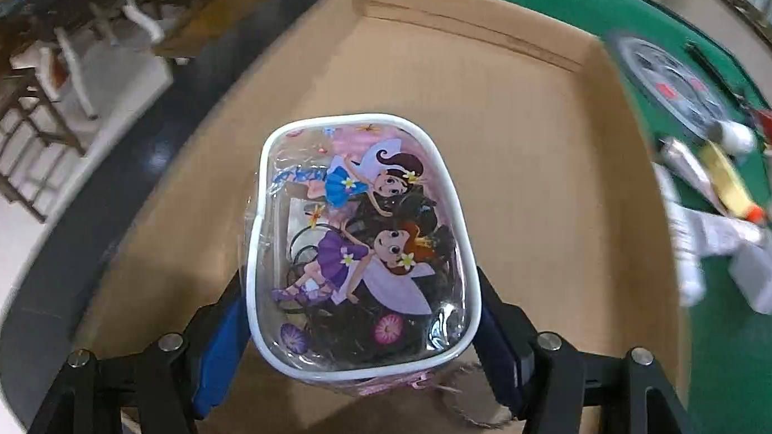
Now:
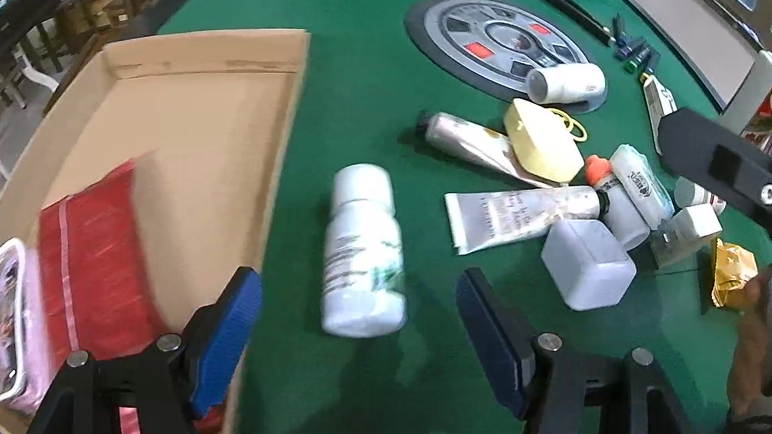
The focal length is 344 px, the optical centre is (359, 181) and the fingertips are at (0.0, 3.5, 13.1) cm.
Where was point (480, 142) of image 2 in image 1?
[697, 170]
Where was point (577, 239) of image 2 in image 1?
[761, 258]
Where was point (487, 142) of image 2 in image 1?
[700, 171]
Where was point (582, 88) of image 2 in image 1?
[741, 145]
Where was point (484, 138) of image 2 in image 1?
[698, 167]
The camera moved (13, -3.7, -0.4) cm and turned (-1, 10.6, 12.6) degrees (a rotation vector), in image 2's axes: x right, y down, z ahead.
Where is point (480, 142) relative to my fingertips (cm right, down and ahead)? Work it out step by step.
In image 1: (697, 170)
Lens distortion: too large to triangulate
Depth ≈ 20.3 cm
Right of the camera ≈ 7.4 cm
Down from the camera ≈ -2.5 cm
Offset = (right, down, depth) - fingertips = (7.4, -2.5, 20.3) - (0.0, 3.5, 13.1) = (7.4, -6.0, 7.2) cm
Would the fingertips close on that exact spot? no
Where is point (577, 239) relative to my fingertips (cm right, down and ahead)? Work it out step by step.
In image 1: (761, 258)
Lens distortion: too large to triangulate
Depth ≈ 14.6 cm
Right of the camera ≈ 11.0 cm
Down from the camera ≈ 2.9 cm
Offset = (right, down, depth) - fingertips = (11.0, 2.9, 14.6) - (0.0, 3.5, 13.1) = (11.0, -0.6, 1.5) cm
Would the fingertips close on that exact spot? no
